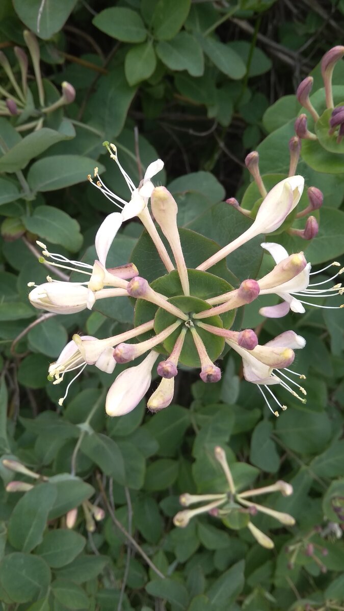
Input: distance from camera to the unopened flower bud at x=329, y=70? No need to be exact.
Output: Around 0.19 m
Input: Check whether the width of the fused green leaf disc at x=200, y=294 is under 0.01 m. Return a boolean.
Output: False
Input: closer one? the thin brown twig at x=125, y=529 / the fused green leaf disc at x=200, y=294
Output: The fused green leaf disc
Input: i need the depth for the green leaf at x=60, y=171
No need to be exact.
Output: Around 0.23 m
